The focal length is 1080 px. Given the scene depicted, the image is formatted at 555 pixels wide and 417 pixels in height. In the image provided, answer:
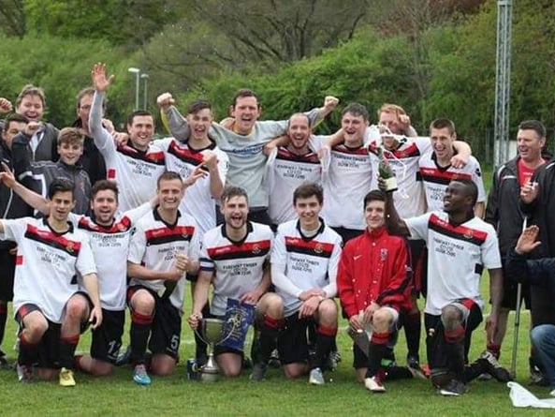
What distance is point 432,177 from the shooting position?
8.51 meters

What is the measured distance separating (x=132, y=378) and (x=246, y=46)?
44153 millimetres

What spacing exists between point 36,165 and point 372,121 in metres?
31.8

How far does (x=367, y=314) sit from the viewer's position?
25.1 ft

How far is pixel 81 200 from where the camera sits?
823cm

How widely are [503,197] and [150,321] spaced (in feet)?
9.21

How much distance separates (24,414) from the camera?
6.60 metres

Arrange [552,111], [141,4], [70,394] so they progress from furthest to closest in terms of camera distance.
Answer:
[141,4], [552,111], [70,394]

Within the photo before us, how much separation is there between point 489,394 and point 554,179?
1608 mm

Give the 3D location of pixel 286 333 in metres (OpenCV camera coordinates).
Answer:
(0.07, 0.93, 8.06)

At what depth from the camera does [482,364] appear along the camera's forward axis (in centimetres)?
800

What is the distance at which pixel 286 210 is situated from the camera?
29.4ft

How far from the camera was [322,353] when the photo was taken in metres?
7.88

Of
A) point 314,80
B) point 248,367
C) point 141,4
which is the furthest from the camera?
point 141,4

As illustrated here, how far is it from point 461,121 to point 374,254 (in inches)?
1299

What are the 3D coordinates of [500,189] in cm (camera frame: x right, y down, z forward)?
(170, -14, 827)

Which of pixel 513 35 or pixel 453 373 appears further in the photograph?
pixel 513 35

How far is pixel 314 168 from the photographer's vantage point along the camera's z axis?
8.82 metres

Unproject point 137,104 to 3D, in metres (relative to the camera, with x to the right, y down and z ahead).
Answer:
(-6.75, -4.99, 52.11)

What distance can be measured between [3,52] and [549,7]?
33.5 metres

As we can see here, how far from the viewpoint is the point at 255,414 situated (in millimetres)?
6703

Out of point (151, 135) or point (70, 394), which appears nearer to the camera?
point (70, 394)
